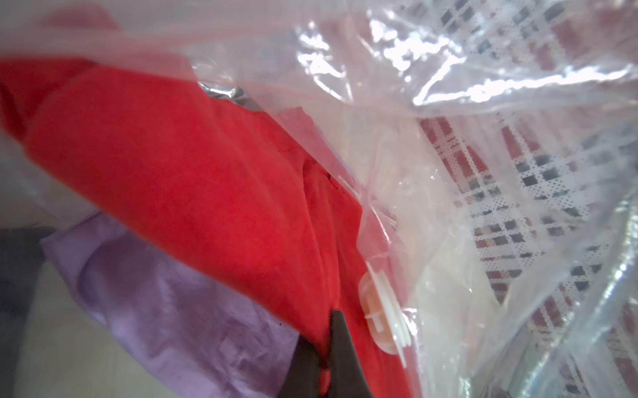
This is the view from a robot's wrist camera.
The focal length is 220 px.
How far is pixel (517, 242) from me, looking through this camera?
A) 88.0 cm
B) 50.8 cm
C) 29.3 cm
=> B
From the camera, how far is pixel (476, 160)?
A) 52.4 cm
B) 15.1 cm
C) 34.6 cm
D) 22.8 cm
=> A
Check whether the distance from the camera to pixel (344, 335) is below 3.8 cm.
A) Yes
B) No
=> B
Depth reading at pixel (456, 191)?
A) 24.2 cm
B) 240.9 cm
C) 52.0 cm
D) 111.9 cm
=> C
